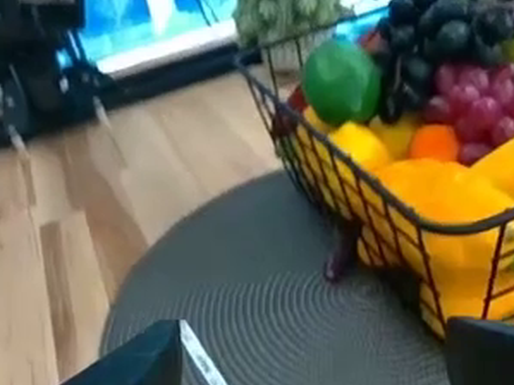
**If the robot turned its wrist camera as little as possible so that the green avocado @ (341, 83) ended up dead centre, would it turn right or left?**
Right

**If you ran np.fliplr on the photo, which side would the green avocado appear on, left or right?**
Left

